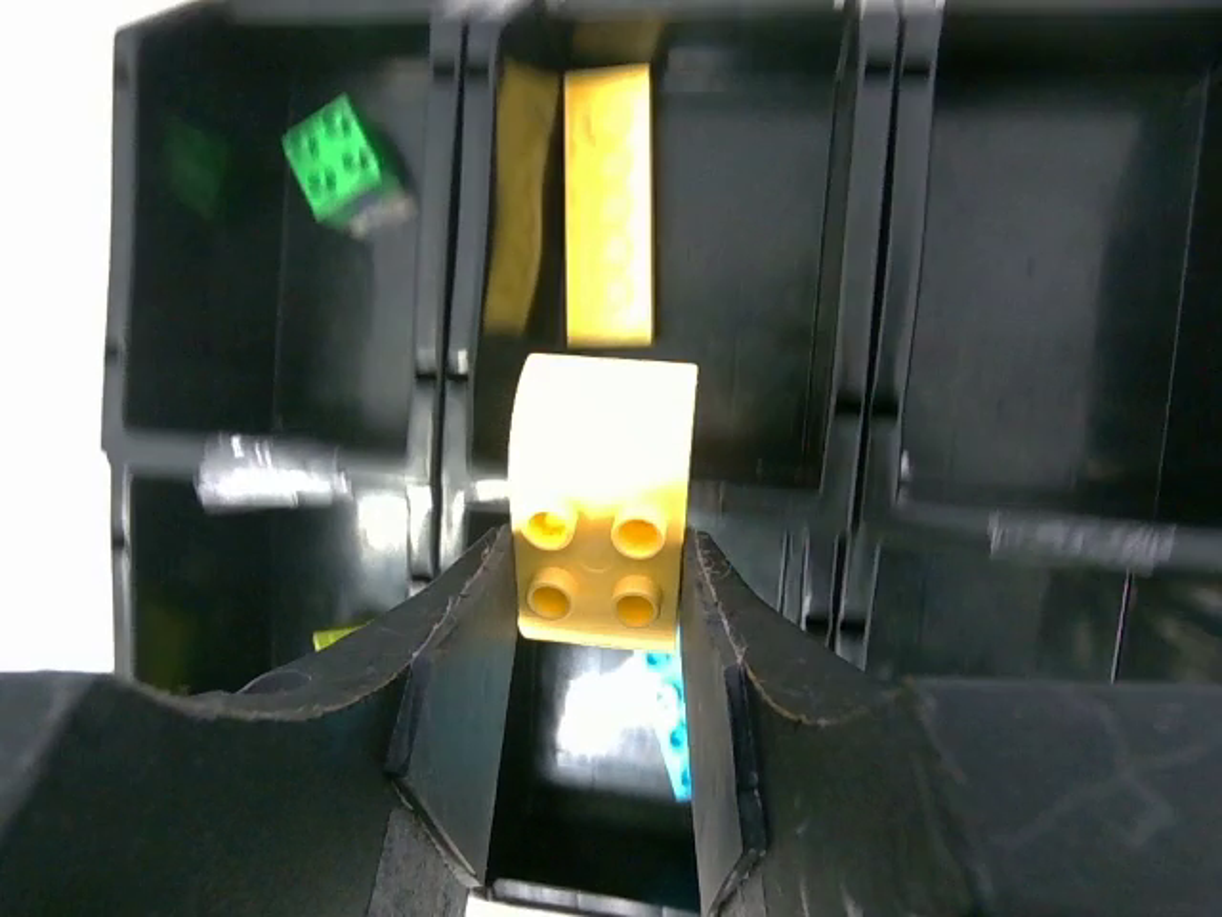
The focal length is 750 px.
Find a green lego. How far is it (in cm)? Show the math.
Pixel: (354, 191)
Edge pixels: (305, 196), (377, 153)
Size in the image = √((377 − 305)² + (196 − 153)²) = 84 px
Real size ≈ 3.3 cm
Distance = focal length × real size ÷ size in the image = 750 × 3.3 ÷ 84 = 29.5 cm
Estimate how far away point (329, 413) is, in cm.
31.5
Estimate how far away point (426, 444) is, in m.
0.22
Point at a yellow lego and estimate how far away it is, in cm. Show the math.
Pixel: (600, 434)
Edge pixels: (584, 643), (607, 359)
Size in the image = √((607 − 584)² + (643 − 359)²) = 285 px
Real size ≈ 5.7 cm
Distance = focal length × real size ÷ size in the image = 750 × 5.7 ÷ 285 = 15.0 cm
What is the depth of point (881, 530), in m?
0.20
